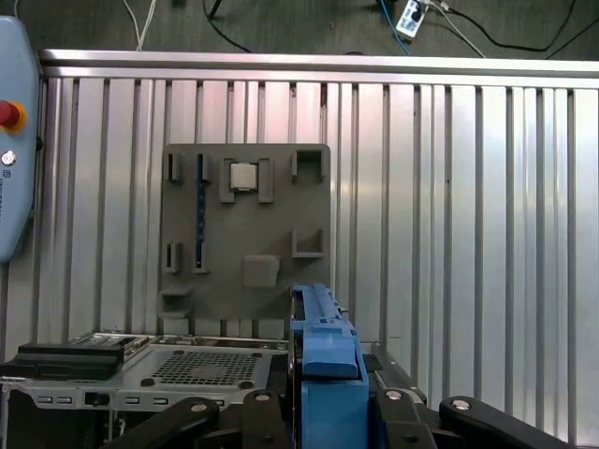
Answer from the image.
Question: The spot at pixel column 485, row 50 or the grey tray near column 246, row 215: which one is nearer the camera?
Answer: The nearer to the camera, of the spot at pixel column 485, row 50 and the grey tray near column 246, row 215, is the grey tray near column 246, row 215.

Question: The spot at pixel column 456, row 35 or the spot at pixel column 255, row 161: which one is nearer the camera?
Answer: The nearer to the camera, of the spot at pixel column 456, row 35 and the spot at pixel column 255, row 161, is the spot at pixel column 255, row 161.

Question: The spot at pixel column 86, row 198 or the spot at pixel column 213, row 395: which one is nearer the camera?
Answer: The nearer to the camera, of the spot at pixel column 86, row 198 and the spot at pixel column 213, row 395, is the spot at pixel column 213, row 395.

